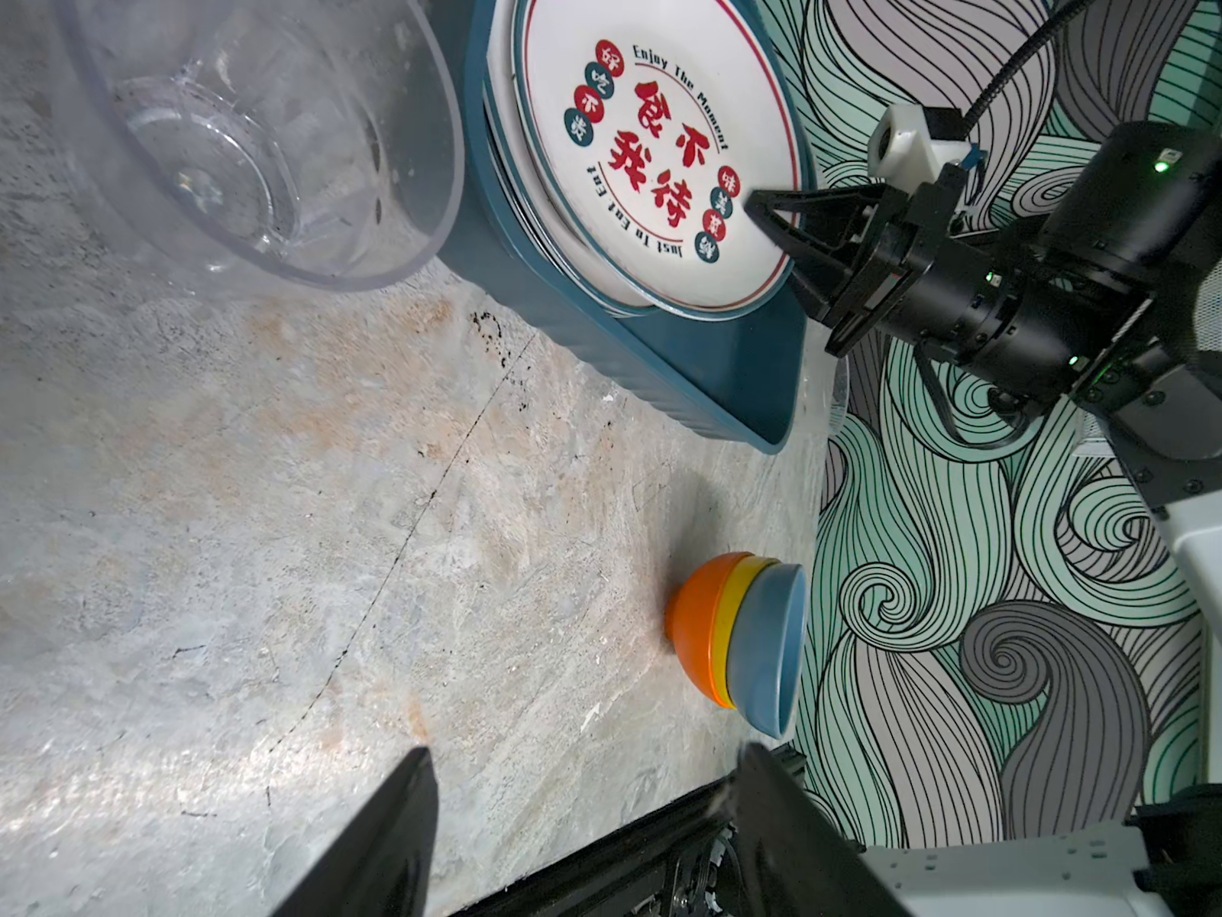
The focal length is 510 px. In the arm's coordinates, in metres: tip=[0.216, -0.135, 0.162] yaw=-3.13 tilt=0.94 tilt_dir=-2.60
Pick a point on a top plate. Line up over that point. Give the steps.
Top plate: pixel (656, 116)
Going straight down, the gripper lands at: (262, 605)
Offset right in the image ≈ 0.185 m
Offset up in the image ≈ 0.229 m
Image right, in the arm's axes = (cos(yaw), sin(yaw)) = (cos(-3.13), sin(-3.13)) = (-1.000, -0.012)
Image up, in the arm's axes = (-sin(yaw), cos(yaw)) = (0.012, -1.000)
Move = offset right · image right + offset up · image up = 0.185 · (-1.000, -0.012) + 0.229 · (0.012, -1.000) = (-0.182, -0.231) m
Target = tip + move = (0.216, -0.135) + (-0.182, -0.231) = (0.034, -0.366) m
Length of the move = √((-0.182)² + (-0.231)²) = 0.294 m
Lined up to begin with (within 0.02 m)? 0.294 ≥ 0.02, so no
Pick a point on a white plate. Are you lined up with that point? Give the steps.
White plate: pixel (625, 300)
Going straight down, the gripper lands at: (262, 605)
Offset right in the image ≈ 0.158 m
Offset up in the image ≈ 0.128 m
Image right, in the arm's axes = (cos(yaw), sin(yaw)) = (cos(-3.13), sin(-3.13)) = (-1.000, -0.012)
Image up, in the arm's axes = (-sin(yaw), cos(yaw)) = (0.012, -1.000)
Move = offset right · image right + offset up · image up = 0.158 · (-1.000, -0.012) + 0.128 · (0.012, -1.000) = (-0.156, -0.130) m
Target = tip + move = (0.216, -0.135) + (-0.156, -0.130) = (0.060, -0.265) m
Length of the move = √((-0.156)² + (-0.130)²) = 0.203 m
Lined up (within 0.02 m)? 0.203 ≥ 0.02, so no
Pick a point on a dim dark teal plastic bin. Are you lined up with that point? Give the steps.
Dim dark teal plastic bin: pixel (717, 374)
Going straight down, the gripper lands at: (262, 605)
Offset right in the image ≈ 0.363 m
Offset up in the image ≈ 0.116 m
Image right, in the arm's axes = (cos(yaw), sin(yaw)) = (cos(-3.13), sin(-3.13)) = (-1.000, -0.012)
Image up, in the arm's axes = (-sin(yaw), cos(yaw)) = (0.012, -1.000)
Move = offset right · image right + offset up · image up = 0.363 · (-1.000, -0.012) + 0.116 · (0.012, -1.000) = (-0.362, -0.120) m
Target = tip + move = (0.216, -0.135) + (-0.362, -0.120) = (-0.146, -0.255) m
Length of the move = √((-0.362)² + (-0.120)²) = 0.381 m
Lined up (within 0.02 m)? 0.381 ≥ 0.02, so no
